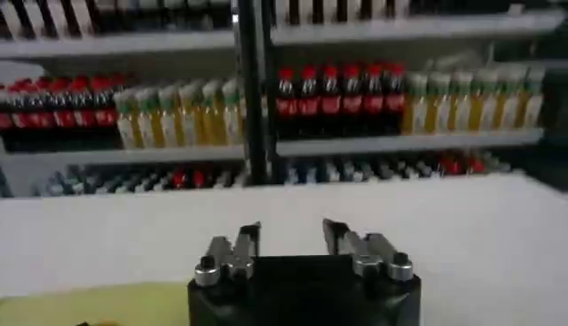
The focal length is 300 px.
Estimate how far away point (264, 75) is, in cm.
85.5
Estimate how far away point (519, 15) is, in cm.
89.5
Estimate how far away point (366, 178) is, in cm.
106.5
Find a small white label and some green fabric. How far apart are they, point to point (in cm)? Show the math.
Small white label: pixel (535, 102), depth ≈ 95.1 cm
Green fabric: pixel (119, 298), depth ≈ 27.1 cm
Difference across the image ≈ 102.6 cm
Depth difference = 95.1 - 27.1 = 68.0 cm
Distance = √(difference across the image² + depth difference²) = √(102.6² + 68.0²) = 123.1 cm
